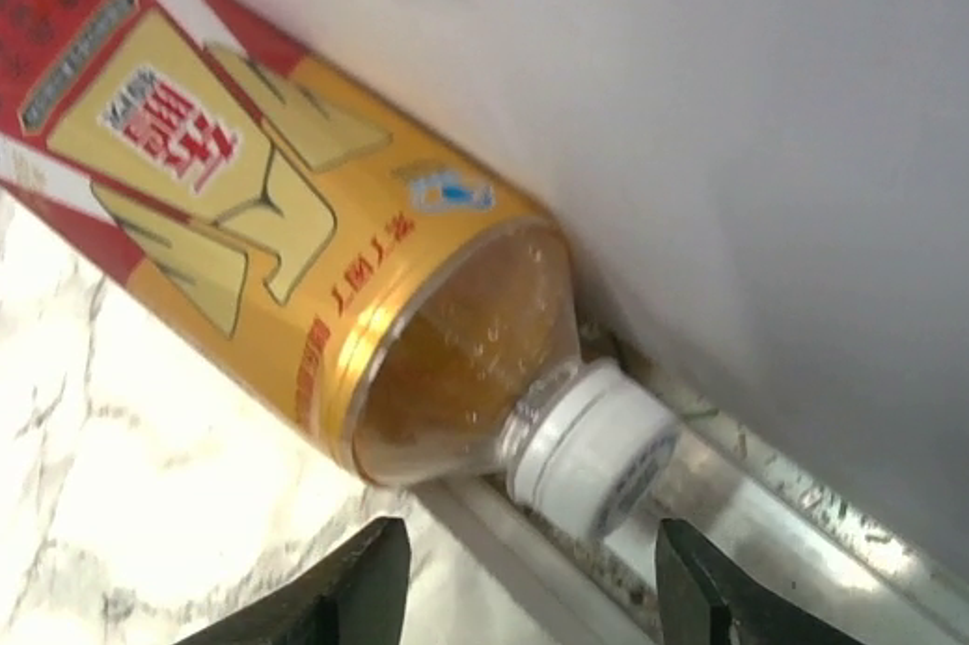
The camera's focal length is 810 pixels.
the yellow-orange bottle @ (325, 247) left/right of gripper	left
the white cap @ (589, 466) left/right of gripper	right
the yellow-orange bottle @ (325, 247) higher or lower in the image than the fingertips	higher
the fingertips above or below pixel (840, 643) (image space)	above
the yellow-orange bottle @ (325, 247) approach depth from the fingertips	3.0 cm
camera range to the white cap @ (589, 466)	14.1 cm
